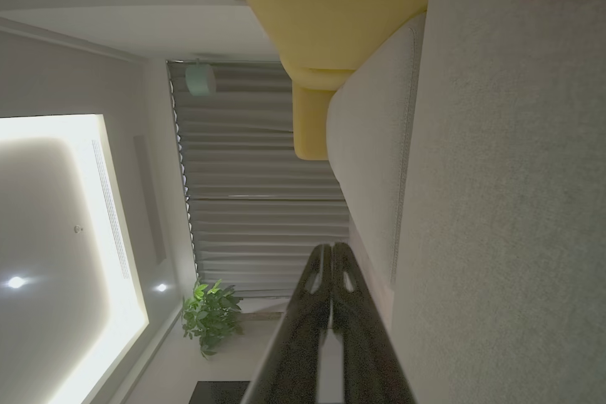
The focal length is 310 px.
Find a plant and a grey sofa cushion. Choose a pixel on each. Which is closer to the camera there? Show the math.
Plant: pixel (210, 312), depth ≈ 333.3 cm
Grey sofa cushion: pixel (380, 170), depth ≈ 64.3 cm
Comparison: 64.3 < 333.3
Closer to the camera: grey sofa cushion
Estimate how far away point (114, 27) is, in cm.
189.9
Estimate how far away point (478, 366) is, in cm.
21.3
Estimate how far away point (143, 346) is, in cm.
337.0
